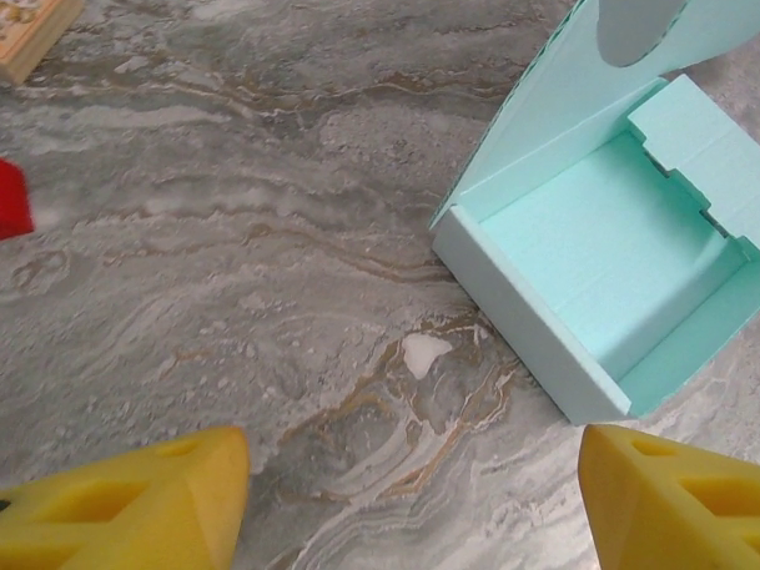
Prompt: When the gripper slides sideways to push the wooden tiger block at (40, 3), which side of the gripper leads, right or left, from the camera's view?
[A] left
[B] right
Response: A

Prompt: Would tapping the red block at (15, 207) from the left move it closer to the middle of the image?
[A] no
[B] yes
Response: B

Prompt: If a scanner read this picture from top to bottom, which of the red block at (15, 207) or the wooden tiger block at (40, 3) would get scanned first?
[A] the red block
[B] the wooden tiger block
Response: B

